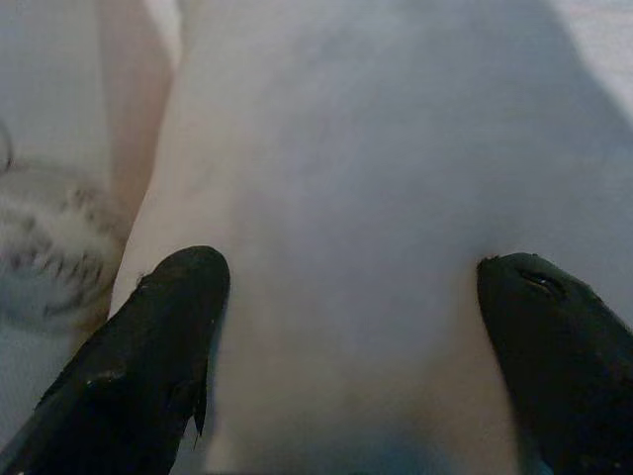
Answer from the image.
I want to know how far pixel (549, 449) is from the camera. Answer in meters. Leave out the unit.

0.069

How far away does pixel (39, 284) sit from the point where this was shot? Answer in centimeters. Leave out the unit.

14.1

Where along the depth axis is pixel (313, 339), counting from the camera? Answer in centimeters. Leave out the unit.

9.3

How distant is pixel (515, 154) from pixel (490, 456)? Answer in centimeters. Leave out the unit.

7.7

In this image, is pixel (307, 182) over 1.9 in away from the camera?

Yes.

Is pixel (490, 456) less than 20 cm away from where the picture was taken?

Yes.

